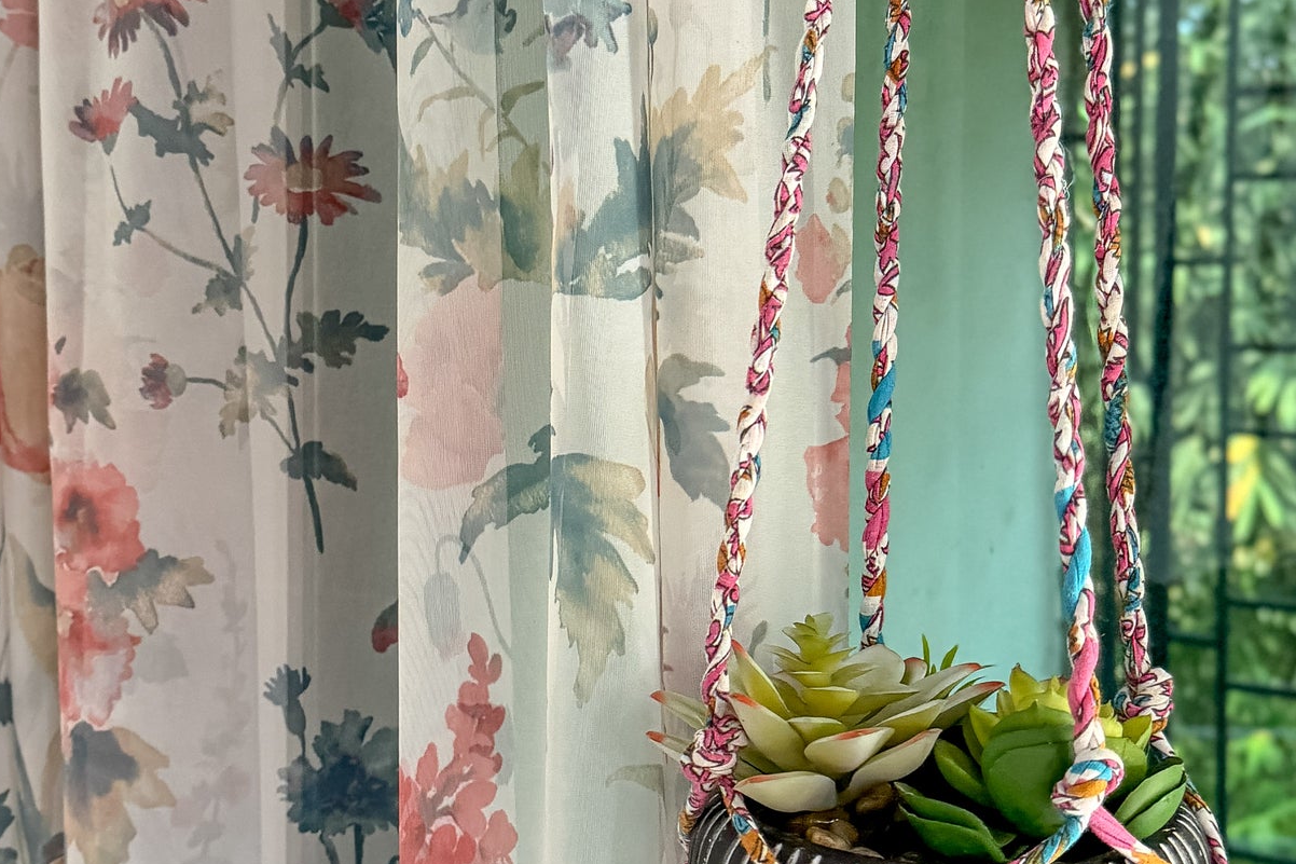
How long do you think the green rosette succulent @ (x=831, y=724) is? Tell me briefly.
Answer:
Around 3.8 inches long.
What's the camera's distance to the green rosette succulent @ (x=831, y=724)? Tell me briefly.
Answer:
It's 24.8 inches away.
